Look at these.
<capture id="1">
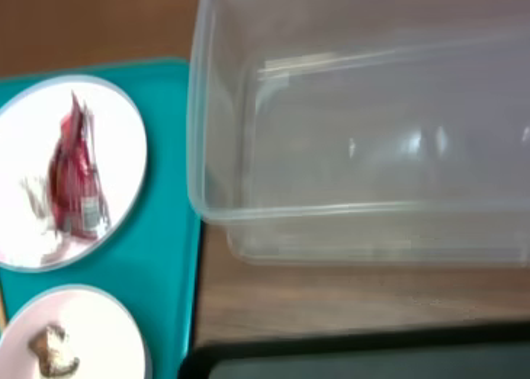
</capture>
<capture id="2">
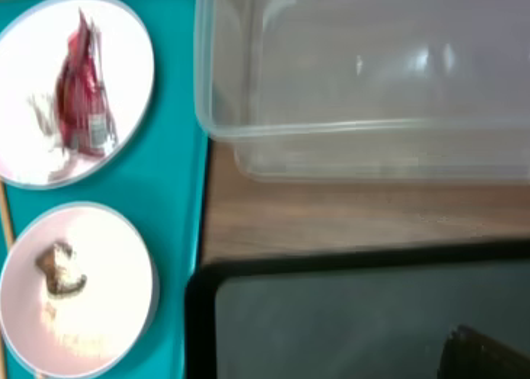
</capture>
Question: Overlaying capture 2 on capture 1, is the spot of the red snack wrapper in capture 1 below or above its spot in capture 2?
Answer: below

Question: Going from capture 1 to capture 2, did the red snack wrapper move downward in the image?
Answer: no

